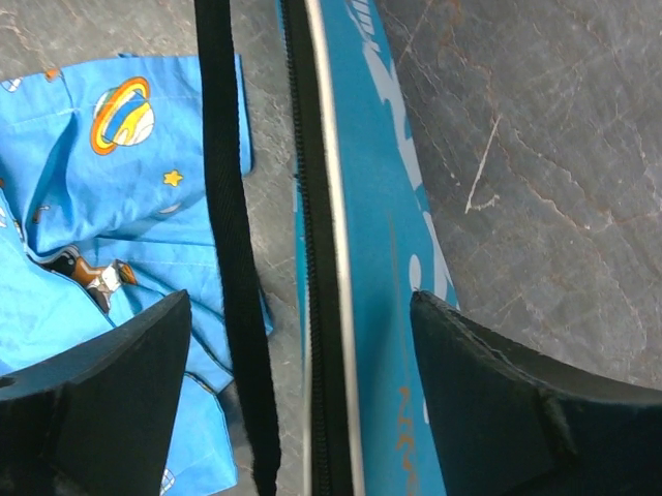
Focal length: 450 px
Pixel <24, 71>: more than 20cm from the lens or not? Write 1 for yes and 0 for no.
Answer: 1
In the actual world, pixel <85, 273> is how far from pixel <5, 398> (centimeters)? Round it. Leave out the unit.
Answer: 28
which is nearer, pixel <207, 45> or pixel <5, 398>
Answer: pixel <5, 398>
Distance from pixel <24, 71> to pixel <455, 227> (centimeters)? Round it. Leave out the unit.
Answer: 32
Is pixel <29, 36> further away from the camera than pixel <424, 315>? Write 1 for yes and 0 for no.
Answer: 1
Can you estimate how far pixel <29, 36> is from pixel <207, 45> (centimeters)? Round it. Leave out the unit.
Answer: 12
What distance separates pixel <85, 273> from the camera (centimeters)? Round it. Leave out the unit.
Answer: 30
